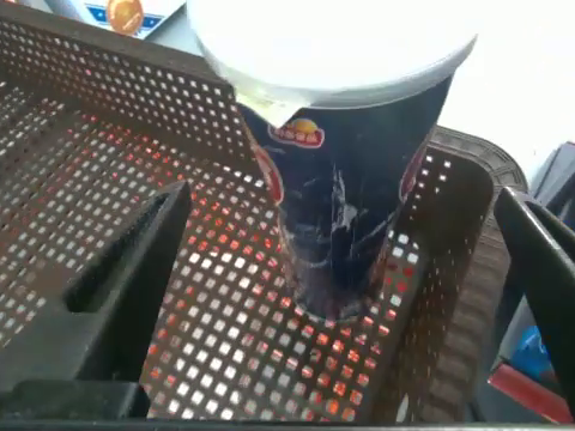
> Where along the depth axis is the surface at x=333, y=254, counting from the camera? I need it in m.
0.141
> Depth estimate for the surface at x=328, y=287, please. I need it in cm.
17.2
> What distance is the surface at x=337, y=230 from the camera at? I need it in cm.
12.6
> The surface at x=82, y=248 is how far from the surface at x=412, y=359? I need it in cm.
26.0
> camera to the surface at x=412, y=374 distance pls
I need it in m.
0.202
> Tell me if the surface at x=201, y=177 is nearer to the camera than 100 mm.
no
